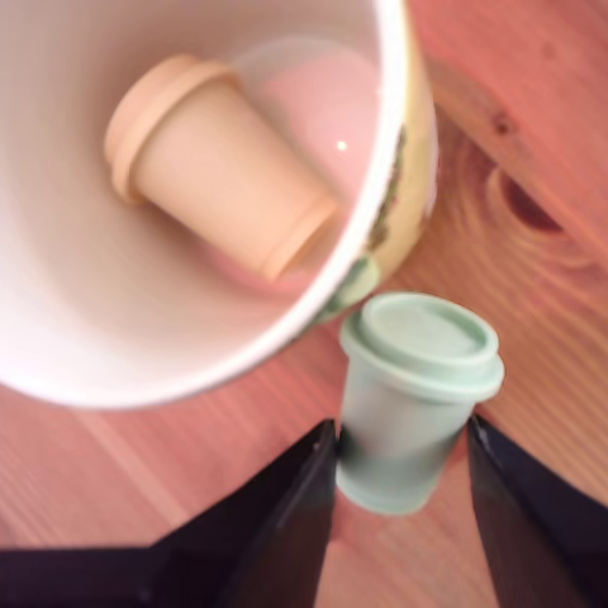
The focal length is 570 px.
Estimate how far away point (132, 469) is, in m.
0.172
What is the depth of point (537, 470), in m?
0.099
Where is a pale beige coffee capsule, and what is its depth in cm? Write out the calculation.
Position in the image: (190, 148)
Opposite edges: (135, 82), (287, 267)
Apparent span = sqrt((287 - 135)**2 + (267 - 82)**2) = 239 px
Real span ~ 4.6 cm
Distance = focal length * real span / apparent span = 570 * 4.6 / 239 = 11.0 cm
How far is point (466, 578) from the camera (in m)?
0.152
